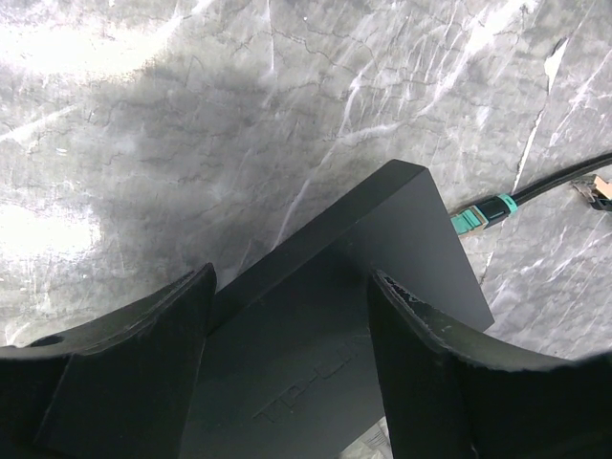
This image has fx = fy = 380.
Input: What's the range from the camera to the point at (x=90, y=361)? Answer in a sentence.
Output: That's 0.065 m.
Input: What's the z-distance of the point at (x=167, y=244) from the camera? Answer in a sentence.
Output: It's 0.148 m away.
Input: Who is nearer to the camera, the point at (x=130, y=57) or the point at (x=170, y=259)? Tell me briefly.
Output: Should be the point at (x=130, y=57).
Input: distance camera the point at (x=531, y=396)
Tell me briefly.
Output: 0.047 m, roughly.
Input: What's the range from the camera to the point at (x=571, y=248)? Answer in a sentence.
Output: I'd say 0.235 m.
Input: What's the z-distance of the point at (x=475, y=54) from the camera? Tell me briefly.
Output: Roughly 0.169 m.
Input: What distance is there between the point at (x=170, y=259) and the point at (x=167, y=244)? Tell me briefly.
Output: About 0.007 m, straight-line.
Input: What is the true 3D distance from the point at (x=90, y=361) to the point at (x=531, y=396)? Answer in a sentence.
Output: It's about 0.069 m.
